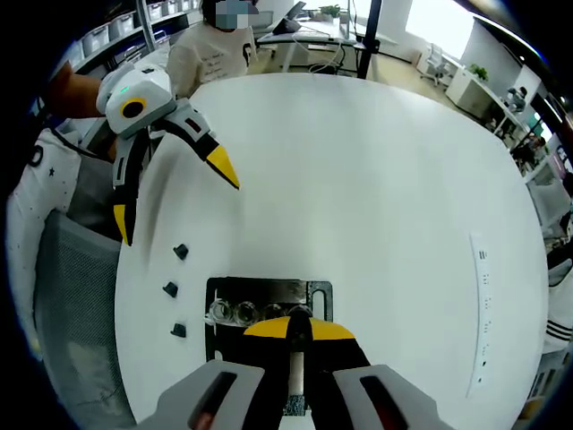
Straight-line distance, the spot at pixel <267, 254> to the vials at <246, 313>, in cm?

about 8.1 centimetres

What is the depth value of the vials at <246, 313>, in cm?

about 14.1 centimetres

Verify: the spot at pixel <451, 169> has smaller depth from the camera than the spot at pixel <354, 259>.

no

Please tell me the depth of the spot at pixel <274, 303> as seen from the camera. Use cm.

about 15.1 centimetres

